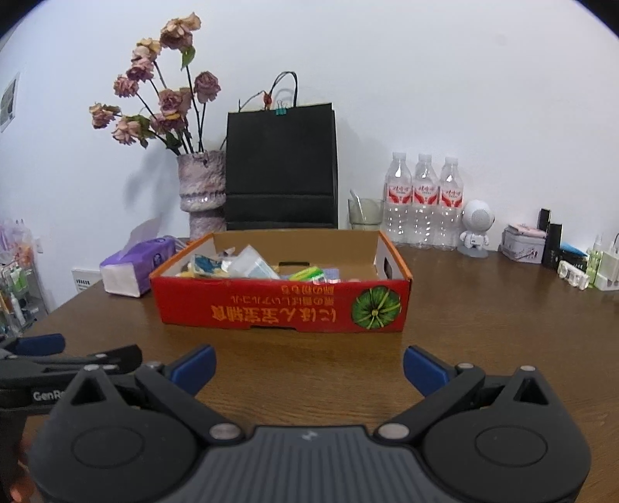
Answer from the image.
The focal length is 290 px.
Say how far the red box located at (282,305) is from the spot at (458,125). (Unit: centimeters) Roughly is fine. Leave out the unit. 62
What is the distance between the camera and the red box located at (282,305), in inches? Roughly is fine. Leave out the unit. 13
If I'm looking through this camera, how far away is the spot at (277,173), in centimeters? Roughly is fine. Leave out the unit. 60
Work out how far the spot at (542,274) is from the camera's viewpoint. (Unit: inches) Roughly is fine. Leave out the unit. 20
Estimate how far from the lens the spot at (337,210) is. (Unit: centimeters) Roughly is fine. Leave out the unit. 63
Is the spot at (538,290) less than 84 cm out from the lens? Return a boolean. True
